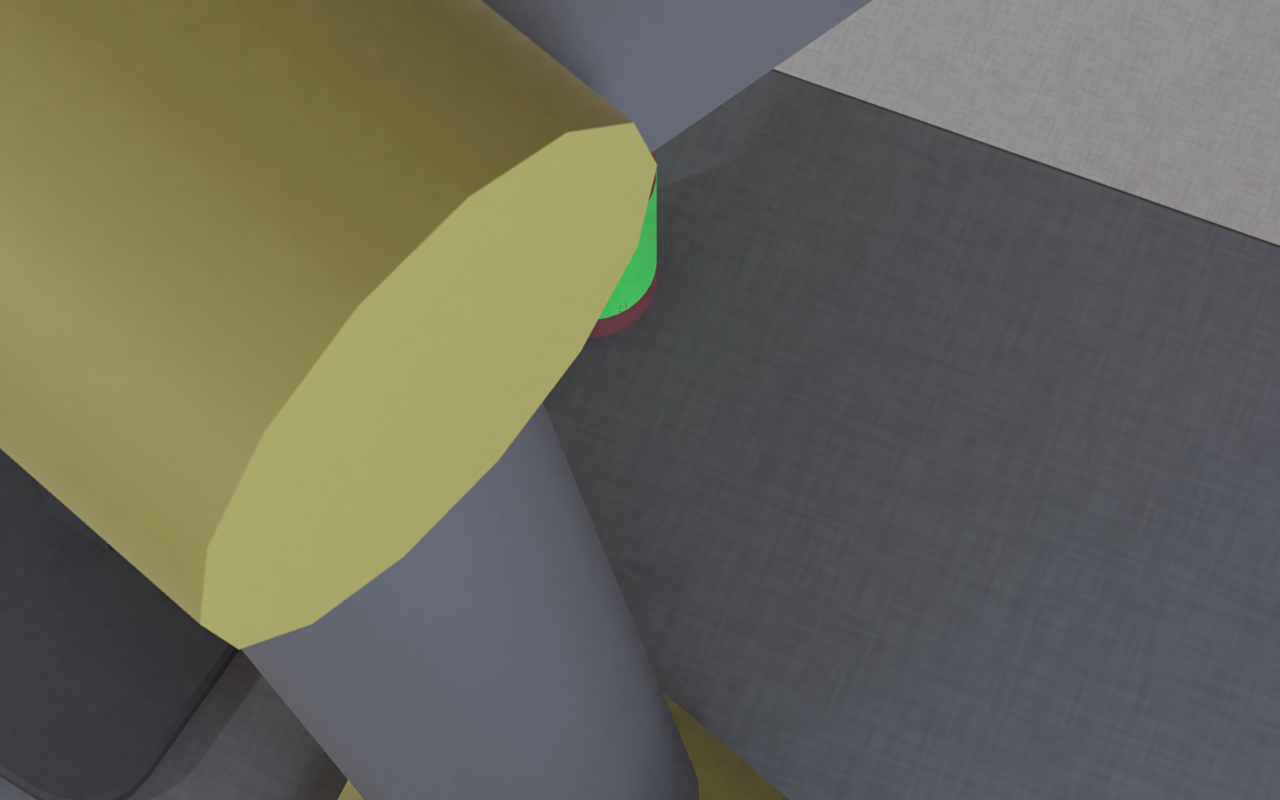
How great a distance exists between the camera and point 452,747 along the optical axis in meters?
0.888

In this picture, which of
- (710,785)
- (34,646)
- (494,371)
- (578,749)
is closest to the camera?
(494,371)

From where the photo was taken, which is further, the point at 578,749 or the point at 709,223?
the point at 709,223

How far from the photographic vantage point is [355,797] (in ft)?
3.874

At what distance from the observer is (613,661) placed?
939 mm

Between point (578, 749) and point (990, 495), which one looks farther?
point (990, 495)

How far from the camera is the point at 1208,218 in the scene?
2.337 meters

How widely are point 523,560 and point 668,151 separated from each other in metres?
0.617

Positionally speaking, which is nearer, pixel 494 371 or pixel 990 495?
pixel 494 371

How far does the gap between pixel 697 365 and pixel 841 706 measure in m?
0.133

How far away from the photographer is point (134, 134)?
0.600 m

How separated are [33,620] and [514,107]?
29.76 inches

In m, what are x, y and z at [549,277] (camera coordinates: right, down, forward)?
(-0.015, -0.020, 0.648)

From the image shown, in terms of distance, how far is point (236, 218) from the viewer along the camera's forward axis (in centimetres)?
59.4

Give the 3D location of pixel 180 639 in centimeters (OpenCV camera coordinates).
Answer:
(-15.3, 8.0, 133.1)

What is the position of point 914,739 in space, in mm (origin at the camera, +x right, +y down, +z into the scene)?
(91, 112, 1326)

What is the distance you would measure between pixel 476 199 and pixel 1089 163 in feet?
5.845

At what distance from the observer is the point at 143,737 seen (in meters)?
1.317

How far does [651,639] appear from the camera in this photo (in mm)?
1341

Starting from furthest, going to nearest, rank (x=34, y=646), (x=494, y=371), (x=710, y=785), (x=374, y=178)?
(x=34, y=646) > (x=710, y=785) > (x=494, y=371) > (x=374, y=178)

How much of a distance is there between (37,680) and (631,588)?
200 mm

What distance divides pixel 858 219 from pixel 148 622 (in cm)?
28.5

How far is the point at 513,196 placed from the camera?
60.9 cm
